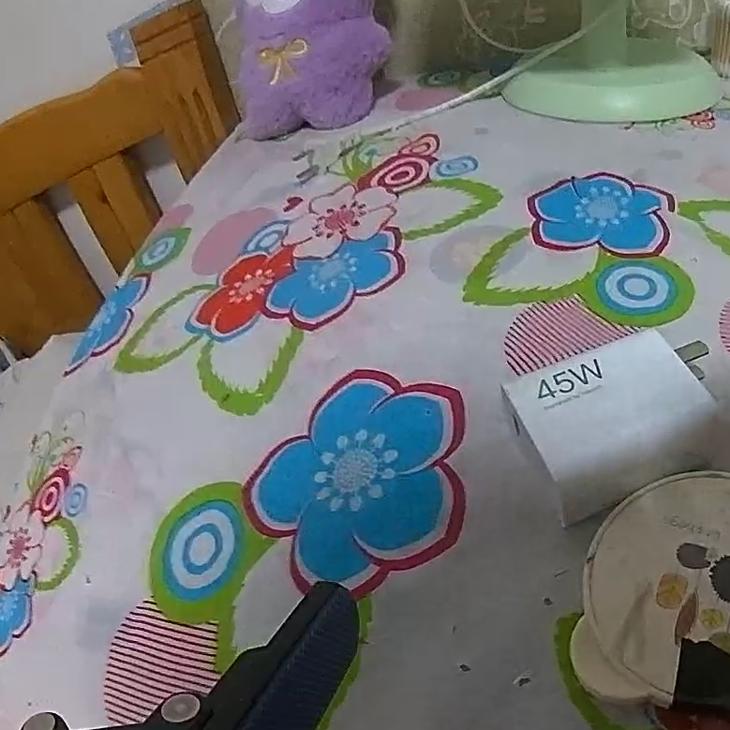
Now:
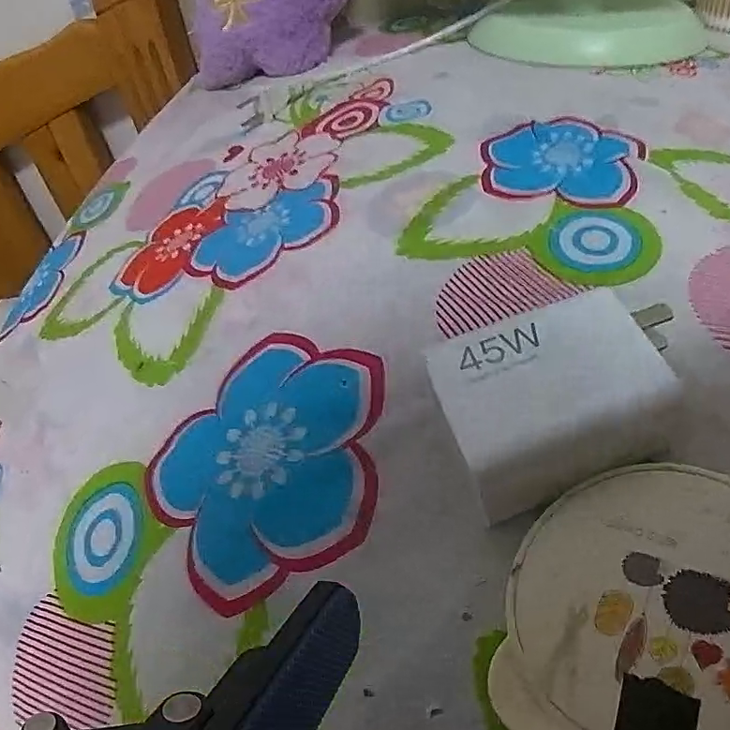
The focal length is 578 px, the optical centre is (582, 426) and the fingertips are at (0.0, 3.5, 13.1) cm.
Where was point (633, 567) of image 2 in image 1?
[685, 555]
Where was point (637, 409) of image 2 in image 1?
[684, 428]
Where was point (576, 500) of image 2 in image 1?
[638, 503]
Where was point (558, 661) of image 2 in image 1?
[628, 631]
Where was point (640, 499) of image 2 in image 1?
[689, 500]
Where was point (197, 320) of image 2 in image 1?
[280, 358]
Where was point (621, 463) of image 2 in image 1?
[673, 472]
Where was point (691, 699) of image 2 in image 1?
out of view
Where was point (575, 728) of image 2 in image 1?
[644, 685]
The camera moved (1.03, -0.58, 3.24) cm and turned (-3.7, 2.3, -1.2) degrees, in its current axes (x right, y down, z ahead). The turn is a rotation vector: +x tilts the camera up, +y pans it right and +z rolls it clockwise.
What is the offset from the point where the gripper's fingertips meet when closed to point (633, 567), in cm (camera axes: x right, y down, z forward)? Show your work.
Match in image 1: (685, 555)
Lens distortion: small
With the camera's turn undone = (685, 555) rotated by (3.7, -2.3, 1.2) degrees = (658, 517)
Parallax in y = 517 − 567 = -50 px
Pixels from centre = 517 − 426 = 91 px
Depth = (focal length × move down − pixels from centre × move ahead) ÷ parallax = (578 × (-0.58) − 91 × 3.24) ÷ (-50) = (-335.24 − 294.84) ÷ (-50) = -630.08 ÷ (-50) = 12.6 cm
Right of the camera = (x − centre x) × depth ÷ focal length = (633 − 582) × 12.6 ÷ 578 = 1.1 cm
Down from the camera = (y − centre y) × depth ÷ focal length = (567 − 426) × 12.6 ÷ 578 = 3.1 cm
From the fingertips = (right, down, depth) − fingertips = (1.1, 3.1, 12.6) − (0.0, 3.5, 13.1) = (1.1, -0.4, -0.5) cm
Would closing now pinch that exact spot? yes
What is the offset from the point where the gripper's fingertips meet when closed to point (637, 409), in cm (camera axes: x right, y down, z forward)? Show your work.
Match in image 1: (684, 428)
Lens distortion: small
With the camera's turn undone = (684, 428) rotated by (3.7, -2.3, 1.2) degrees = (661, 393)
Parallax in x = 661 − 637 = 24 px
Pixels from centre = 661 − 582 = 79 px
Depth = (focal length × move right − pixels from centre × move ahead) ÷ parallax = (578 × 1.03 − 79 × 3.24) ÷ 24 = (595.34 − 255.96) ÷ 24 = 339.38 ÷ 24 = 14.1 cm
Right of the camera = (x − centre x) × depth ÷ focal length = (637 − 582) × 14.1 ÷ 578 = 1.3 cm
Down from the camera = (y − centre y) × depth ÷ focal length = (409 − 426) × 14.1 ÷ 578 = -0.4 cm
From the fingertips = (right, down, depth) − fingertips = (1.3, -0.4, 14.1) − (0.0, 3.5, 13.1) = (1.3, -3.9, 1.0) cm
Would closing now pinch that exact spot? no
